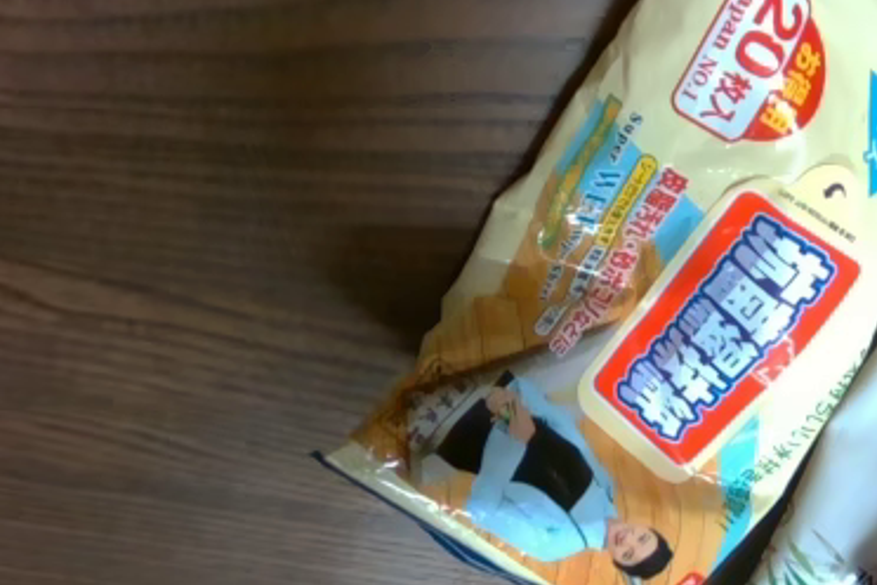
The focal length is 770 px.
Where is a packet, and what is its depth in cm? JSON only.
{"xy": [800, 107], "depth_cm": 19.1}
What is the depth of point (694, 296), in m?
0.224
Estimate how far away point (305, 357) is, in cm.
25.5
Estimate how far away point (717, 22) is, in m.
0.184
